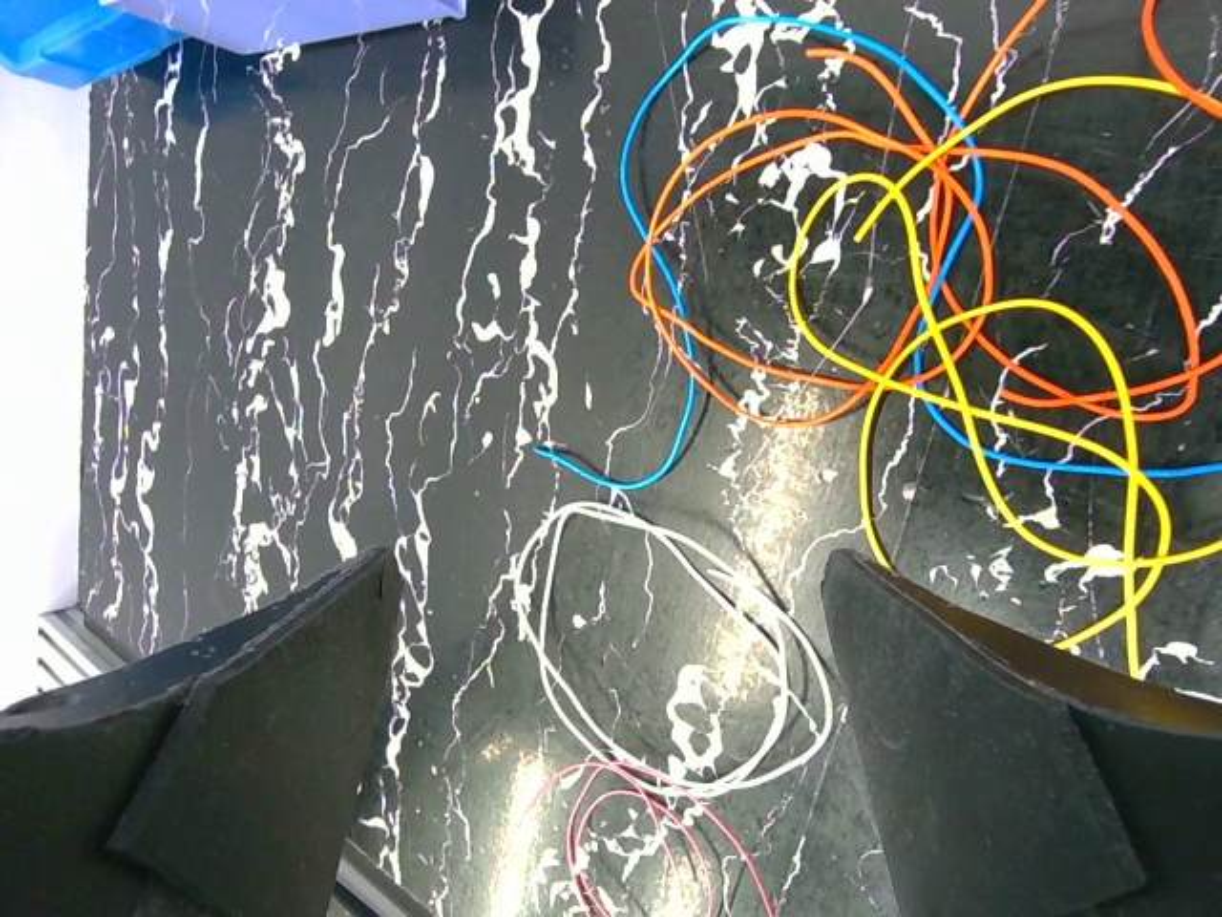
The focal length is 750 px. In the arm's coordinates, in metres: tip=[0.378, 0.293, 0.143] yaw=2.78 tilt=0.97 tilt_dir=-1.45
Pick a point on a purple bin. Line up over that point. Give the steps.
Purple bin: at (249, 27)
Going straight down, the gripper lands at: (824, 506)
Error right in the picture ~ -0.272 m
Error up in the picture ~ 0.224 m
Picture right, in the arm's axes = (cos(yaw), sin(yaw)) = (cos(2.78), sin(2.78)) = (-0.935, 0.354)
Picture up, in the arm's axes = (-sin(yaw), cos(yaw)) = (-0.354, -0.935)
Move = error right * picture right + error up * picture up = -0.272 * (-0.935, 0.354) + 0.224 * (-0.354, -0.935) = (0.175, -0.306) m
Goal = tip + move = (0.378, 0.293) + (0.175, -0.306) = (0.553, -0.013) m
Distance to move = sqrt(0.175**2 + (-0.306)**2) = 0.353 m
Lined up before the move (within 0.02 m)? 0.353 >= 0.02, so no
